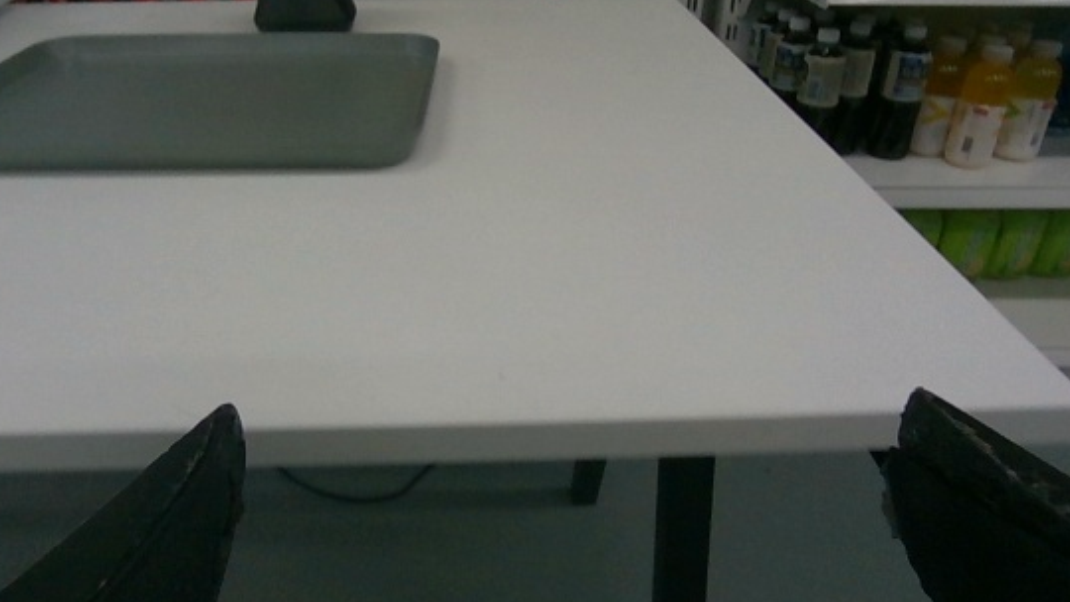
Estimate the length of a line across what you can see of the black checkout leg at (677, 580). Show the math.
True size ≈ 4.2 cm
Opposite edges: (654, 579), (705, 582)
Size in the image = √((705 − 654)² + (582 − 579)²) = 51 px
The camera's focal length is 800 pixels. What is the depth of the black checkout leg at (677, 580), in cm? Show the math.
Depth = focal length × true size / size in the image = 800 × 4.2 / 51 = 65.9 cm
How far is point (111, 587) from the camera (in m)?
0.070
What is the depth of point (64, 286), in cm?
39.4
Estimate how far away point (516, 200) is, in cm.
47.9
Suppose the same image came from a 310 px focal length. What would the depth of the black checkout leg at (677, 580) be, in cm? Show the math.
Depth = focal length × true size / size in the image = 310 × 4.2 / 51 = 25.5 cm
